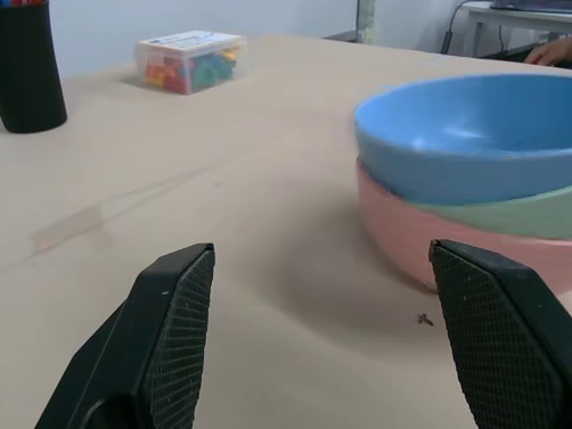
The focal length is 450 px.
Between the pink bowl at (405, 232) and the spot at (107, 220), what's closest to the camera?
The pink bowl at (405, 232).
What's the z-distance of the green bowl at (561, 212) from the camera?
17.4 cm.
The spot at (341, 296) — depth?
24.3 cm.
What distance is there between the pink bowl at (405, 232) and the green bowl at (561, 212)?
6.3 cm.
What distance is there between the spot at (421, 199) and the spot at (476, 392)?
12.3 cm.
